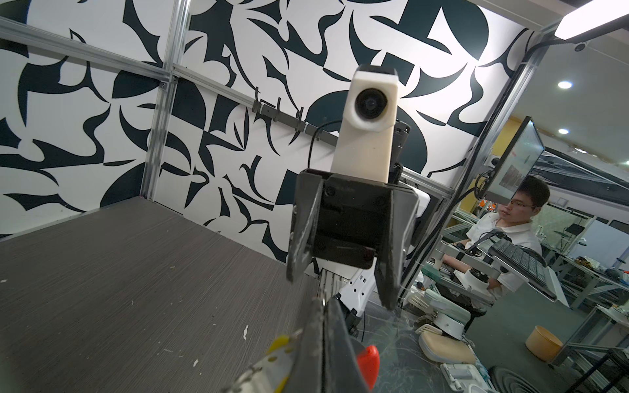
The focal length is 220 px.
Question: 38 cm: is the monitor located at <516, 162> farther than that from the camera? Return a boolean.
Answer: true

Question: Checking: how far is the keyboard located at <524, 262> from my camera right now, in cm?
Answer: Close to 58.5 cm.

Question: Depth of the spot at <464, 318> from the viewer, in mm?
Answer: 748 mm from the camera.

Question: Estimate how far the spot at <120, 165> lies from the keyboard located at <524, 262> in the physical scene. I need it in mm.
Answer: Roughly 1231 mm.

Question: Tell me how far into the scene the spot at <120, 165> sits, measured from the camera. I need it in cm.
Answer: About 71.3 cm.

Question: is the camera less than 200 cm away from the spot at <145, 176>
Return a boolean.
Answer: true

